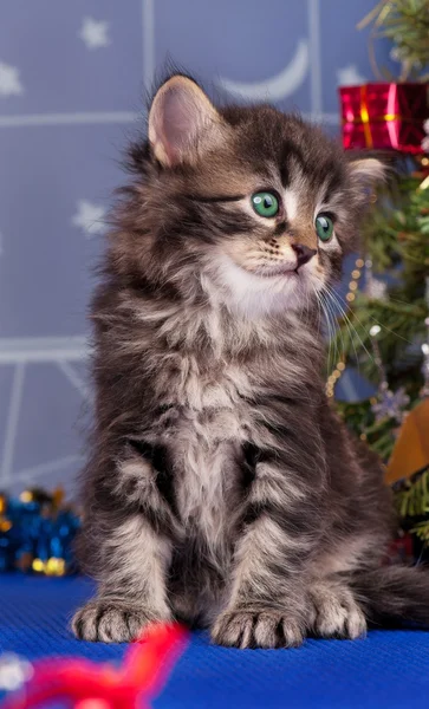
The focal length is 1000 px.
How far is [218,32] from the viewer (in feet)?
10.3

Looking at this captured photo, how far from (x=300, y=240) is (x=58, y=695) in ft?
3.25

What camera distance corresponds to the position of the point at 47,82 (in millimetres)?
3105

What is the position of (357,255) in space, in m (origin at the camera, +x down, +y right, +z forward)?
(-0.27, 0.40, 2.79)

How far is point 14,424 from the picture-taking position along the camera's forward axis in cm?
308

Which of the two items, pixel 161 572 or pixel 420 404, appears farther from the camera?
pixel 420 404

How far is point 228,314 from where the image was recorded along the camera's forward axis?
172 centimetres

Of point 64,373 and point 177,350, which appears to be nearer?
point 177,350

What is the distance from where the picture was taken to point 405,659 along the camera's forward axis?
150 cm

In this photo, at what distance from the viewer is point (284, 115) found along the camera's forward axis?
6.15 feet

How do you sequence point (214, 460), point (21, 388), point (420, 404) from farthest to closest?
point (21, 388) → point (420, 404) → point (214, 460)

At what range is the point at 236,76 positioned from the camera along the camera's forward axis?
124 inches

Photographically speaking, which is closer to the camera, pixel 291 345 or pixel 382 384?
pixel 291 345

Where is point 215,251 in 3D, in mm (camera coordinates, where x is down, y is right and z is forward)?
(-171, 2, 1661)

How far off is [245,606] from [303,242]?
1.97 ft

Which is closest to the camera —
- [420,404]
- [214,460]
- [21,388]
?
[214,460]

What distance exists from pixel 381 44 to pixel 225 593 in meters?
1.98

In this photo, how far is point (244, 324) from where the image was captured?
173 cm

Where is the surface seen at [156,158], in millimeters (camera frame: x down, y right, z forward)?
(-342, -101, 1758)

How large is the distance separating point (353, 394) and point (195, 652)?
1.70 m

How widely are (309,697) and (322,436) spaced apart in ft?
2.17

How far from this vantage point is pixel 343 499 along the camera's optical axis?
1.92 m

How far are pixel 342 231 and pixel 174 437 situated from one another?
545mm
